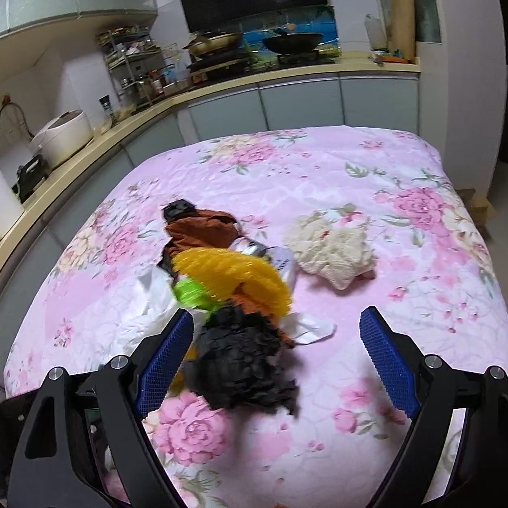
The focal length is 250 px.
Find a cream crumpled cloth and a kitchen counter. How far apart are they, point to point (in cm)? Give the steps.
Cream crumpled cloth: at (331, 249), depth ≈ 18.9 cm
Kitchen counter: at (83, 158), depth ≈ 53.7 cm
Offset across the image ≈ 66.9 cm
Depth offset = 53.7 - 18.9 = 34.8 cm
Distance = √(offset across the image² + depth offset²) = √(66.9² + 34.8²) = 75.4 cm
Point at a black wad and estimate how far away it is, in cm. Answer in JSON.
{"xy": [242, 362], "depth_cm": 12.9}
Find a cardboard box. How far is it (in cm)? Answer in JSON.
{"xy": [477, 200], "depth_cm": 84.8}
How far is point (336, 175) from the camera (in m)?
0.321
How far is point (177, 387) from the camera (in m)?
0.163
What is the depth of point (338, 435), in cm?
12.1
